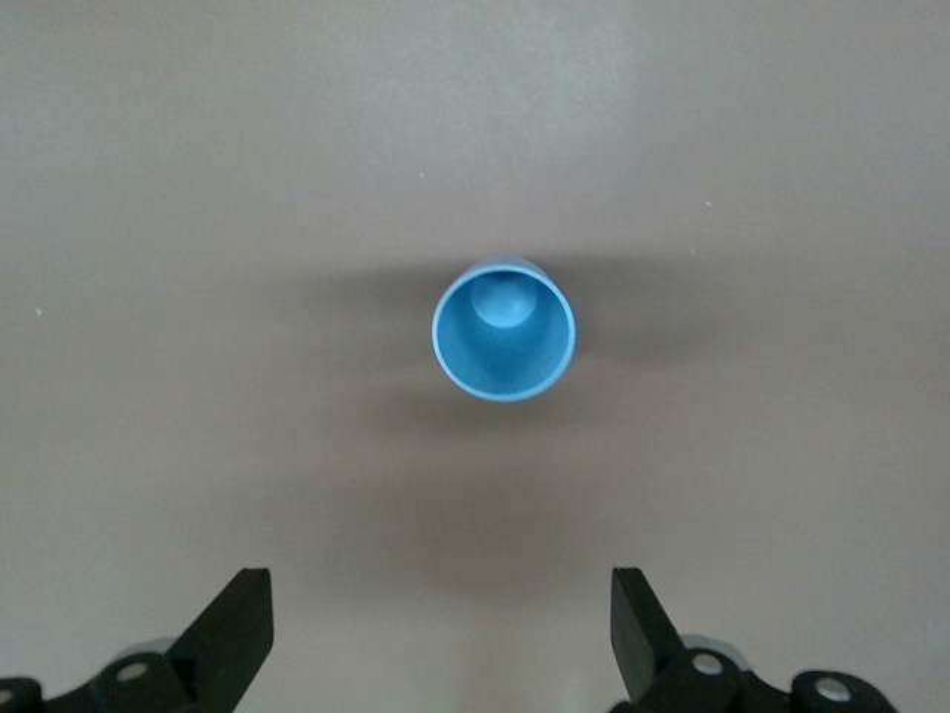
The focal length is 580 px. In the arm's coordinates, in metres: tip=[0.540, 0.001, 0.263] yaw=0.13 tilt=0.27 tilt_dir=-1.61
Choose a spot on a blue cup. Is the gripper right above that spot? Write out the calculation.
Blue cup: at (502, 320)
Where the gripper would land: (481, 319)
Gap right in the picture ≈ 0.015 m
Gap up in the picture ≈ -0.001 m
Picture right, in the arm's axes = (cos(yaw), sin(yaw)) = (cos(0.13), sin(0.13)) = (0.992, 0.130)
Picture up, in the arm's axes = (-sin(yaw), cos(yaw)) = (-0.130, 0.992)
Move = gap right × picture right + gap up × picture up = 0.015 × (0.992, 0.130) + (-0.001) × (-0.130, 0.992) = (0.015, 0.001) m
Target = tip + move = (0.540, 0.001) + (0.015, 0.001) = (0.555, 0.002) m
Length of the move = √(0.015² + 0.001²) = 0.015 m
Lined up (within 0.02 m)? 0.015 < 0.02, so yes
